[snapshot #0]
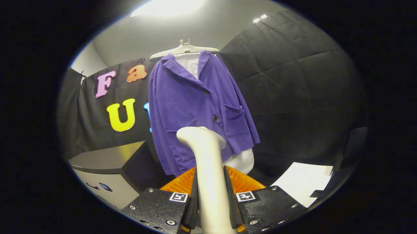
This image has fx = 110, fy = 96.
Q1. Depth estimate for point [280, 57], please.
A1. Close to 47.9 cm.

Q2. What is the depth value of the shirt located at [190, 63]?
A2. Estimated at 41.6 cm.

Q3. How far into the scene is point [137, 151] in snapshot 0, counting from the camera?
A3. Around 26.5 cm.

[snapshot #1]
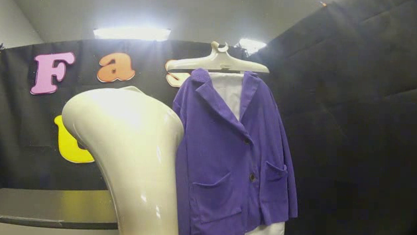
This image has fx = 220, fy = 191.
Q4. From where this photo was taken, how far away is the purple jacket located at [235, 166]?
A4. Its depth is about 63.1 cm.

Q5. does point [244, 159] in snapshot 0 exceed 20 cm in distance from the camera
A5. yes

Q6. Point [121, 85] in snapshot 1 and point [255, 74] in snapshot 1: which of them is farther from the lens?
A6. Point [121, 85] in snapshot 1 is further.

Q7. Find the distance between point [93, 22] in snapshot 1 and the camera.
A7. Point [93, 22] in snapshot 1 sits about 245.2 cm away.

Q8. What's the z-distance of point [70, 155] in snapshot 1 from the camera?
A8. Looks like 94.9 cm.

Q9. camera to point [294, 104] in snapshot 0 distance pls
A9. Its depth is about 53.4 cm.

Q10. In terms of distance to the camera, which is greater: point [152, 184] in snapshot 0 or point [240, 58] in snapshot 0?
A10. Point [240, 58] in snapshot 0.

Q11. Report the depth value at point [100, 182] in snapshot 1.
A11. Point [100, 182] in snapshot 1 sits about 98.1 cm away.

